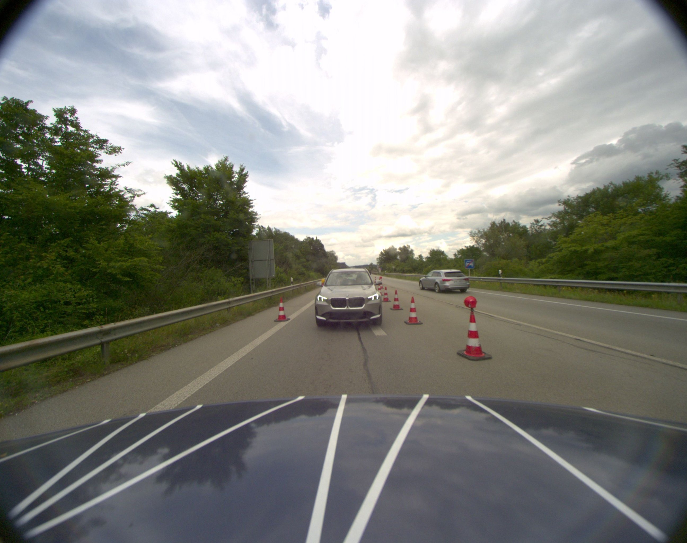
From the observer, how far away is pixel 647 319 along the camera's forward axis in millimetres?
6776

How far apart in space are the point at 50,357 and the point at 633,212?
24.1 meters

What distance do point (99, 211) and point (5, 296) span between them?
3.28 meters

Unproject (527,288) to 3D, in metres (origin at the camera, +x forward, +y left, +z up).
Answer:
(13.90, -10.50, -0.84)

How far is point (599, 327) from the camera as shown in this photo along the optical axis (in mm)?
6249

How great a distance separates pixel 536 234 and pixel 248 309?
261ft

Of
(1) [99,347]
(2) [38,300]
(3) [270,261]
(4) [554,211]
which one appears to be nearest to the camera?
(1) [99,347]

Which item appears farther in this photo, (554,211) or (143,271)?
(554,211)

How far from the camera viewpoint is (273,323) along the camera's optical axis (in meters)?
7.92

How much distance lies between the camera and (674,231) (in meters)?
14.6

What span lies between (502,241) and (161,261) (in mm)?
50539

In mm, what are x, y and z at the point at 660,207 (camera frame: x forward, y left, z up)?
(13283, -17385, 3656)

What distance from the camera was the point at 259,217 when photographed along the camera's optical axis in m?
15.8

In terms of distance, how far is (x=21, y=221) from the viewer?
20.6 ft

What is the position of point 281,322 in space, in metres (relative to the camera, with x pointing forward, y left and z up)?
(7.70, 2.01, -1.54)

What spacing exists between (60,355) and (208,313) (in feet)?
11.6

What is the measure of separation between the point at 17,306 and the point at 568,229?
69.3 metres

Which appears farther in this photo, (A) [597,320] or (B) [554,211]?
(B) [554,211]

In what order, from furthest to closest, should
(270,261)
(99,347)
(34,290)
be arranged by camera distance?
(270,261) → (34,290) → (99,347)

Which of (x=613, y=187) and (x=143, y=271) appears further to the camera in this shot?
(x=613, y=187)

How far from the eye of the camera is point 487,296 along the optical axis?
13.3m

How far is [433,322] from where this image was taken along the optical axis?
7.47 meters

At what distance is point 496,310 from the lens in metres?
9.06
